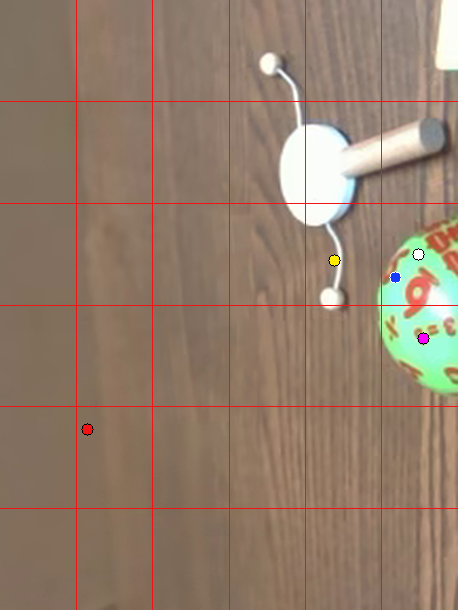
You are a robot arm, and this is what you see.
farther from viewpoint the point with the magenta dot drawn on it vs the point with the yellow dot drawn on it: The point with the yellow dot drawn on it.
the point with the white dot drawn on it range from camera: 0.237 m.
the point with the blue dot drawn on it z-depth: 0.242 m.
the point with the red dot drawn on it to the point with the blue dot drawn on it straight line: 0.449 m.
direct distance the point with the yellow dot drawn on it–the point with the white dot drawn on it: 0.119 m.
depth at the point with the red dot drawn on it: 0.631 m.
